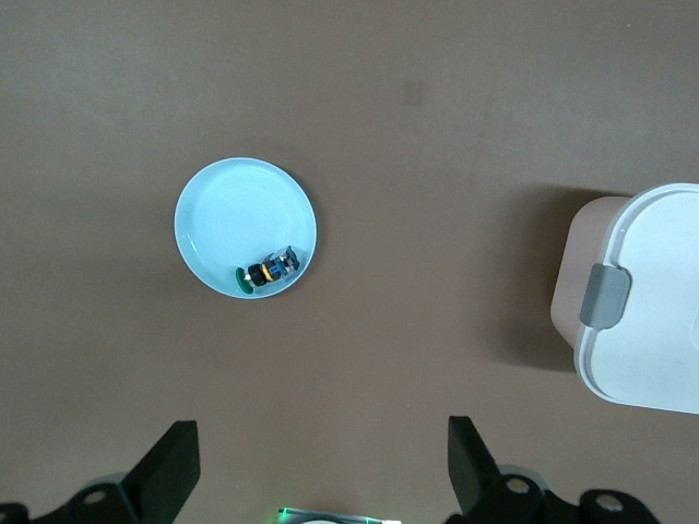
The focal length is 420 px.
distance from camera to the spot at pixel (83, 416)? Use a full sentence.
By my estimate, the spot at pixel (83, 416) is 25.3 in from the camera.
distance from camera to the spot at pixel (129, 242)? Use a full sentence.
By my estimate, the spot at pixel (129, 242) is 22.8 in from the camera.
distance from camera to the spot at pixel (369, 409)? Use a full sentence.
By my estimate, the spot at pixel (369, 409) is 24.7 in from the camera.
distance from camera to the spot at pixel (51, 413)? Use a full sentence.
By my estimate, the spot at pixel (51, 413) is 25.3 in from the camera.
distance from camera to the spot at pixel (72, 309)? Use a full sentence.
By my estimate, the spot at pixel (72, 309) is 23.8 in from the camera.
